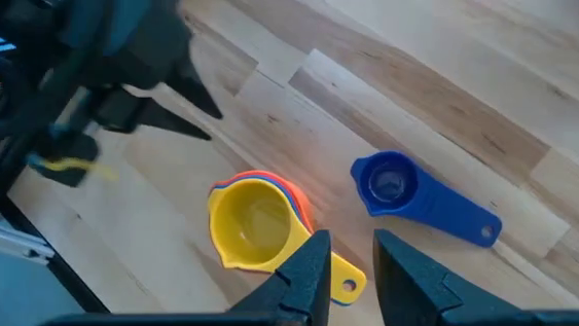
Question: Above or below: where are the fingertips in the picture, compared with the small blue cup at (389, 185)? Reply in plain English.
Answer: In the picture, the fingertips are below the small blue cup at (389, 185).

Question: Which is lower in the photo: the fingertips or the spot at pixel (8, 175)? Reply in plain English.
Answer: The fingertips are lower in the photo.

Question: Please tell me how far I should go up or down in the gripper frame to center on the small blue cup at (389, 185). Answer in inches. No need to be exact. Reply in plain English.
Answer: The gripper's vertical error to the small blue cup at (389, 185), expressed in its own frame, is 2 in down.

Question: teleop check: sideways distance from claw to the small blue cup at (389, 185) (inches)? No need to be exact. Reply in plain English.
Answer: The arm's lateral step to align the jaws with the small blue cup at (389, 185) is 2 in right.

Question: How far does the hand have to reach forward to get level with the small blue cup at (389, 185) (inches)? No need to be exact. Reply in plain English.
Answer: Moving straight along its axis, the tool tip reaches the level of the small blue cup at (389, 185) after 7 in.

